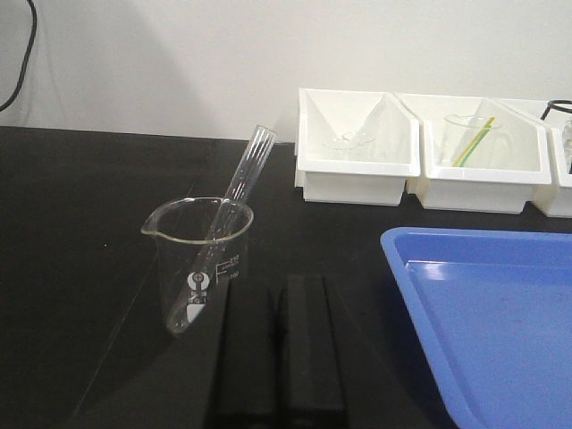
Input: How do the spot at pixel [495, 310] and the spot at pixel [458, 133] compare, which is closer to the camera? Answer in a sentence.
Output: The spot at pixel [495, 310] is closest.
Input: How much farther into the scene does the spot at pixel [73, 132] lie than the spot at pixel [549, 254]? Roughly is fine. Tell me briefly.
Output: Just about 0.37 m.
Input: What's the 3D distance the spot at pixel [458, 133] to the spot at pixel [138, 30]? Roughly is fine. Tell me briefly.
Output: Somewhere around 0.55 m.
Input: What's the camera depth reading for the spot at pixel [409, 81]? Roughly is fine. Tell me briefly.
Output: Roughly 0.78 m.
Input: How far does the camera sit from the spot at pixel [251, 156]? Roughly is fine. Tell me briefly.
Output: Somewhere near 0.35 m.
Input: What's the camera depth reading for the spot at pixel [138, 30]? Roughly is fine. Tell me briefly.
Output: Somewhere near 0.77 m.
